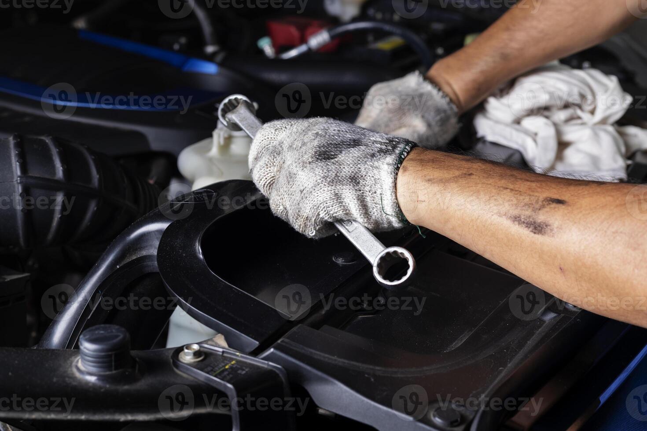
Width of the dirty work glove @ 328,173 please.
9.9 centimetres
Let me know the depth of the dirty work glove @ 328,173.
77.8 centimetres
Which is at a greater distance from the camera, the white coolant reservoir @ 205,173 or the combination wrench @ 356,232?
The white coolant reservoir
